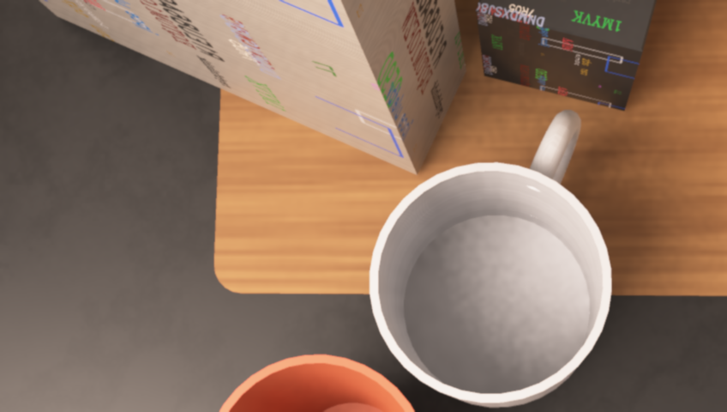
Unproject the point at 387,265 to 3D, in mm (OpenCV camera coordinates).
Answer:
(10, 23, 490)

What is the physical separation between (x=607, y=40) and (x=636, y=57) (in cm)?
1.6

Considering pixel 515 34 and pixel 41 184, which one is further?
pixel 41 184

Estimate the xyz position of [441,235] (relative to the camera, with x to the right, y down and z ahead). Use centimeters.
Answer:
(3.5, 1.3, 56.6)

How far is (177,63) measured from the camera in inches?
22.92

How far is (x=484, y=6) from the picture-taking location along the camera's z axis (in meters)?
0.488

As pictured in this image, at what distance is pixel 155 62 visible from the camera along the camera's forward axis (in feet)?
1.978

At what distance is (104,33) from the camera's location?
59.4cm

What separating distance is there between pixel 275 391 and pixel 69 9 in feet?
0.677

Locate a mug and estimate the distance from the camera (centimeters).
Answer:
[494, 277], 55.9 centimeters

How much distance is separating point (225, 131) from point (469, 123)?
11.4 cm

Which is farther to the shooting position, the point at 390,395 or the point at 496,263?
the point at 496,263

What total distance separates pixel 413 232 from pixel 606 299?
0.094 meters

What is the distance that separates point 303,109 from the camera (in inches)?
21.37

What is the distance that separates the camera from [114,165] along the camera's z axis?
1.958 feet

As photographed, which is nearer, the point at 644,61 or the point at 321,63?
the point at 321,63

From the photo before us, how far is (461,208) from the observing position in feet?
1.749

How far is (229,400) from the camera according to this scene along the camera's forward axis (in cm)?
46.5
